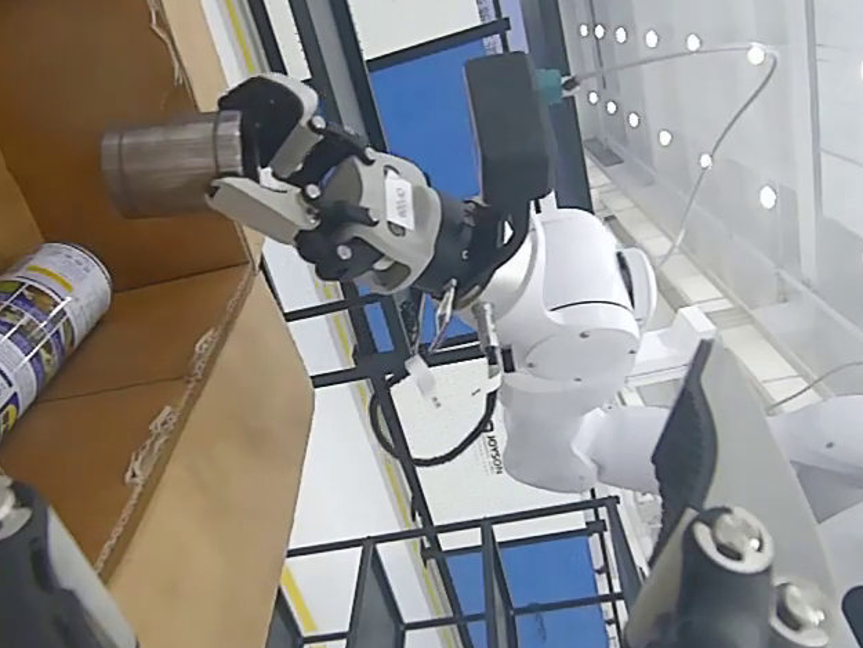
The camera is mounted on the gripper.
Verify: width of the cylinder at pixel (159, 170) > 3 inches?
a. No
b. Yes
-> a. No
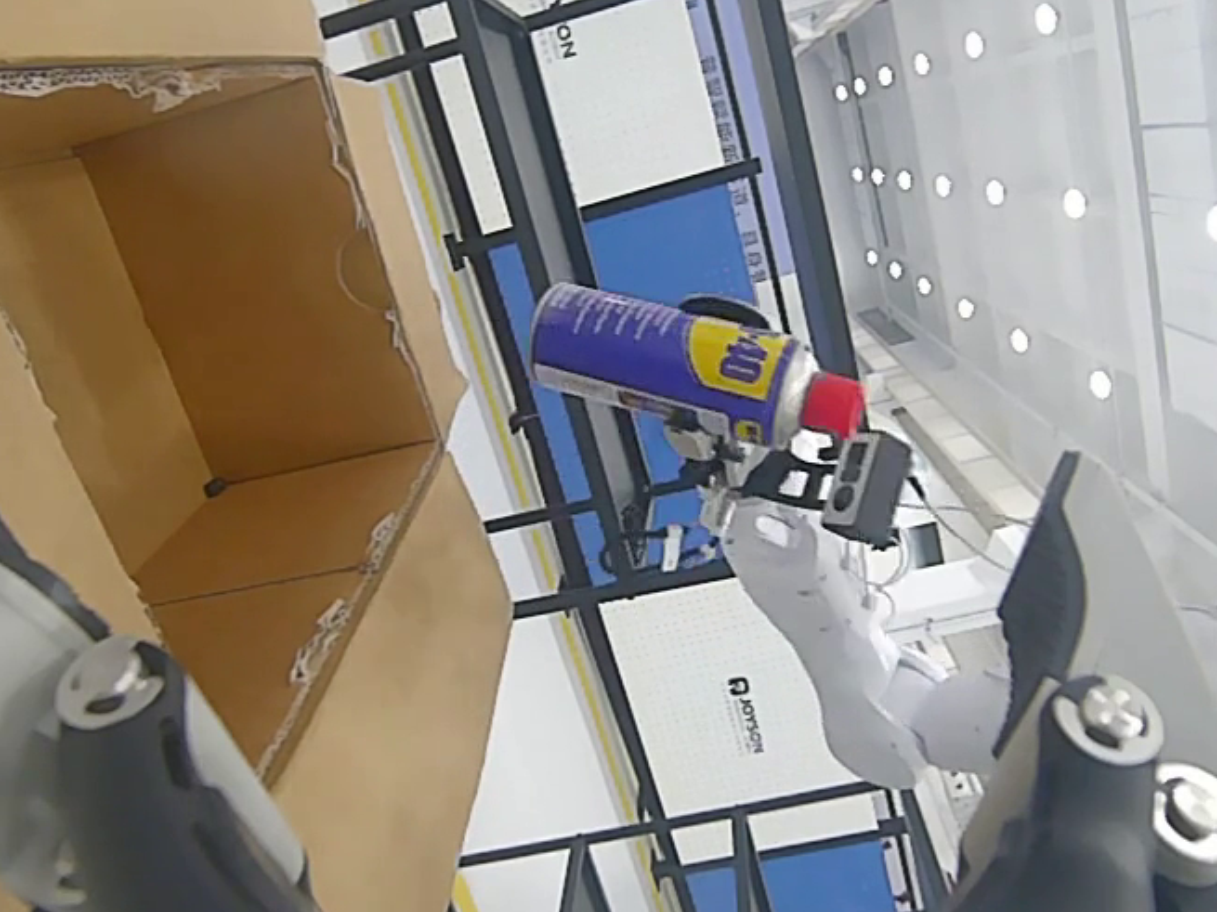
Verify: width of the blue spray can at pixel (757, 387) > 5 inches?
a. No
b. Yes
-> a. No
